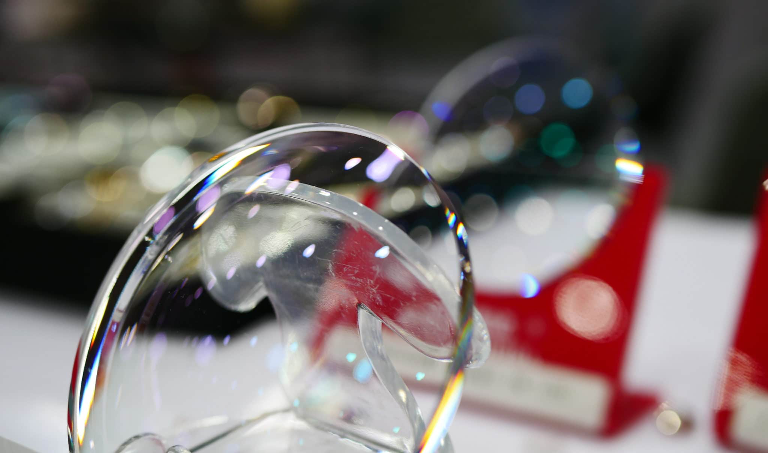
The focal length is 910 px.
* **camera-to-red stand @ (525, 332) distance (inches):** 10.1
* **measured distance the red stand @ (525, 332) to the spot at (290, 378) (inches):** 3.1
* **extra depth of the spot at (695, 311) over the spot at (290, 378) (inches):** 4.0
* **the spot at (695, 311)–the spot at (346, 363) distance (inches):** 6.3
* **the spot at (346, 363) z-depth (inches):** 7.8
